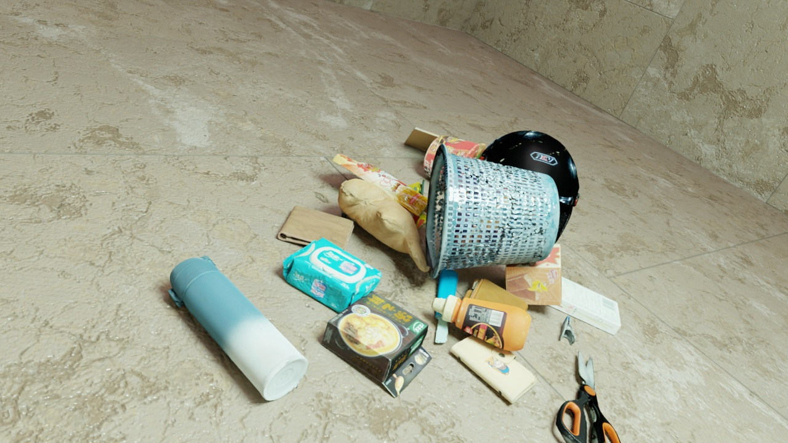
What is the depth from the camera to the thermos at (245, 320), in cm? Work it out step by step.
Opposite edges: (176, 266), (293, 388)
Real size across the view ≈ 21.0 cm
Size in pixels = √((293 − 176)² + (388 − 266)²) = 169 px
Focal length ≈ 560 px
Depth = focal length × real size / size in pixels = 560 × 21.0 / 169 = 69.6 cm
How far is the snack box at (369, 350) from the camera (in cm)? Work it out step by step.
Opposite edges: (338, 313), (420, 372)
Real size across the view ≈ 13.9 cm
Size in pixels = √((420 − 338)² + (372 − 313)²) = 101 px
Depth = focal length × real size / size in pixels = 560 × 13.9 / 101 = 77.1 cm
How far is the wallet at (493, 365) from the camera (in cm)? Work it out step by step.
Opposite edges: (464, 338), (527, 391)
Real size across the view ≈ 12.2 cm
Size in pixels = √((527 − 464)² + (391 − 338)²) = 82 px
Depth = focal length × real size / size in pixels = 560 × 12.2 / 82 = 83.3 cm
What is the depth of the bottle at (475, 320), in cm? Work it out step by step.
Opposite edges: (432, 302), (528, 334)
Real size across the view ≈ 15.2 cm
Size in pixels = √((528 − 432)² + (334 − 302)²) = 101 px
Depth = focal length × real size / size in pixels = 560 × 15.2 / 101 = 84.3 cm
